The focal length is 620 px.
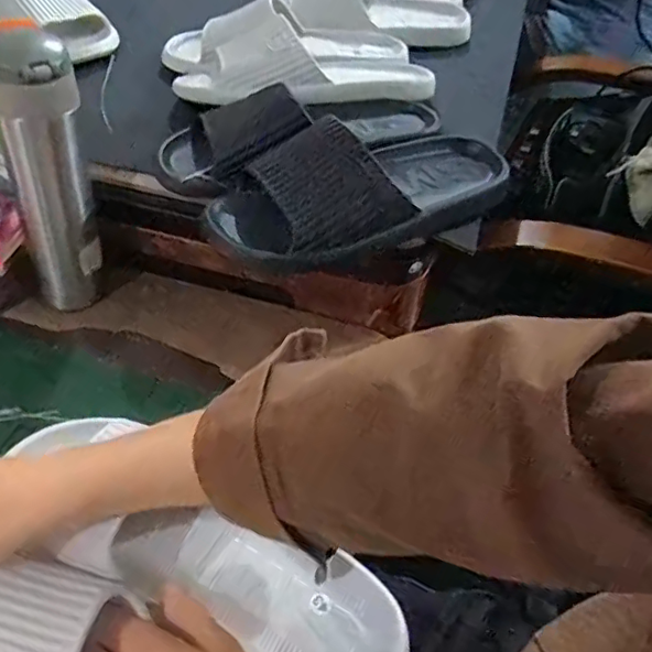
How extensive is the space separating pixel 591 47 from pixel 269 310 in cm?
113.3

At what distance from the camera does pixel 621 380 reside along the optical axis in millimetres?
249

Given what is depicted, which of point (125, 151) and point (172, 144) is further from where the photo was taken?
point (125, 151)

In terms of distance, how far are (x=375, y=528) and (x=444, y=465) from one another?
0.045m

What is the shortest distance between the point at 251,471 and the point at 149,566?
0.143 m

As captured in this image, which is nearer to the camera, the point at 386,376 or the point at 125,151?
the point at 386,376

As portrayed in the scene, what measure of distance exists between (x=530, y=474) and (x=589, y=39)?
1321 millimetres

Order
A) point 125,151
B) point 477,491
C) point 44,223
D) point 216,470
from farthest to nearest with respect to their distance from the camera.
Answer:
point 125,151
point 44,223
point 216,470
point 477,491

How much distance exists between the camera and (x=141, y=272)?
60.8cm

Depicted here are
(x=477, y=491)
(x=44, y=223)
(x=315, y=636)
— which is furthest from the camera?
(x=44, y=223)

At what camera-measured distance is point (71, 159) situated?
1.627ft

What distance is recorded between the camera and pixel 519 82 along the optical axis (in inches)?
48.93

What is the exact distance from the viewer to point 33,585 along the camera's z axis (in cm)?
32.4

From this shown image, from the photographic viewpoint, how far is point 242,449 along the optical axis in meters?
0.284

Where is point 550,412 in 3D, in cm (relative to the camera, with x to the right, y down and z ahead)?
(8.6, 3.4, 24.6)

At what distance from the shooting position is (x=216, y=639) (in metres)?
0.319

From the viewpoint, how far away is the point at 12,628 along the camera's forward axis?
306 mm

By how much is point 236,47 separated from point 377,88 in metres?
0.148

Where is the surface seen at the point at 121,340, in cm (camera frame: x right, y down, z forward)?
(-18.3, 1.3, 54.1)

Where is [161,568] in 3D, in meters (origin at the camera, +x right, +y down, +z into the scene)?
(-0.102, 0.149, 0.375)

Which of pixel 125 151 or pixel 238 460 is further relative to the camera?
pixel 125 151

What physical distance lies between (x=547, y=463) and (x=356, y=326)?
0.353 meters

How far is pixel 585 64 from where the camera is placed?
117.0 cm
